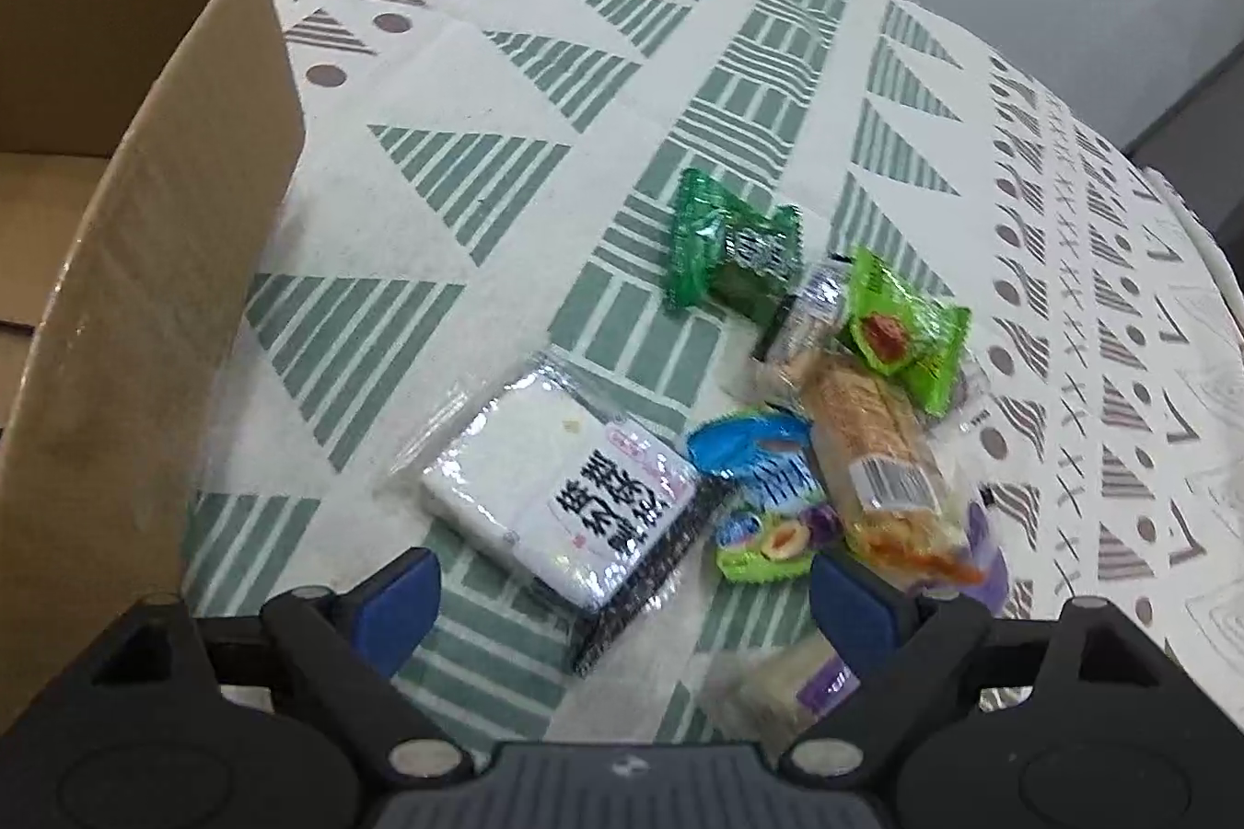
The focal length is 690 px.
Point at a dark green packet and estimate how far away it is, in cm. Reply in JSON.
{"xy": [738, 255], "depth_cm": 22.2}
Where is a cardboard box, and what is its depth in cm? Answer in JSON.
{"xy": [98, 109], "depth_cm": 15.7}
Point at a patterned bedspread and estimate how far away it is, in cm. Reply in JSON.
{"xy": [528, 23], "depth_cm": 28.7}
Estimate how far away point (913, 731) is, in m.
0.064
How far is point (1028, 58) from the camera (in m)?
1.180
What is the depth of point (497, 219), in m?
0.230
